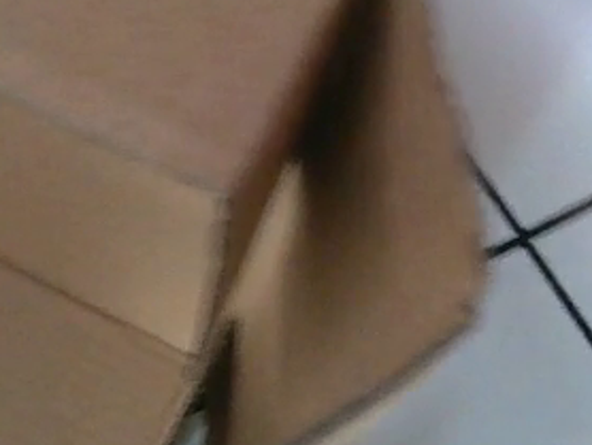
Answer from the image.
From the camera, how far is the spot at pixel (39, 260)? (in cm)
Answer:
It's about 21.4 cm away.
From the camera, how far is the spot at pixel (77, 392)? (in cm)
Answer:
It's about 21.4 cm away.
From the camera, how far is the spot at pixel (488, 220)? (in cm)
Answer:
It's about 26.1 cm away.
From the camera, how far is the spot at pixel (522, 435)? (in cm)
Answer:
It's about 23.4 cm away.
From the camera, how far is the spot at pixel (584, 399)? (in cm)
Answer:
It's about 24.3 cm away.
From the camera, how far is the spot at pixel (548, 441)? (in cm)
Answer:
It's about 23.5 cm away.
